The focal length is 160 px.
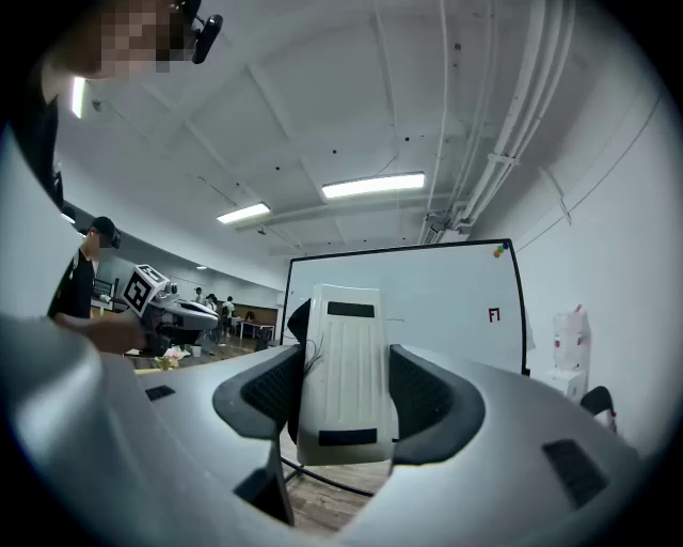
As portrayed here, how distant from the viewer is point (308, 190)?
316.0cm

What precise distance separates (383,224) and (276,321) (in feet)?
15.386

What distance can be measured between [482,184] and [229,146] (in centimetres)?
377.3

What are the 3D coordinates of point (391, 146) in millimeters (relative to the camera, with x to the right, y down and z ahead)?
(742, -1906, 2104)

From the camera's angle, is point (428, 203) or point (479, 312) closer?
point (479, 312)

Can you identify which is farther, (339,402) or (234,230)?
(234,230)

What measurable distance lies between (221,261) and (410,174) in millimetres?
5248

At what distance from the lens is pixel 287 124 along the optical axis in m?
1.811

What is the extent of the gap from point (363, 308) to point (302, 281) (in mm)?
893

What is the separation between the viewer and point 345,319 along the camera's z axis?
0.096 m

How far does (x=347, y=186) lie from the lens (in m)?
1.873

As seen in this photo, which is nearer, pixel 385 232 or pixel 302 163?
pixel 302 163

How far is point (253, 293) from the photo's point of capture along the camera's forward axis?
578.9cm

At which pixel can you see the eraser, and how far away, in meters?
(344, 369), 0.088 meters

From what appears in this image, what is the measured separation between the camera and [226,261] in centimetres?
438.3

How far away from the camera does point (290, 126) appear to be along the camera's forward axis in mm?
1846

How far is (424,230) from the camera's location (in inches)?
125.68

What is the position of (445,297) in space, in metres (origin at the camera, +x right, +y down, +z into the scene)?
(0.442, 0.121, 0.627)
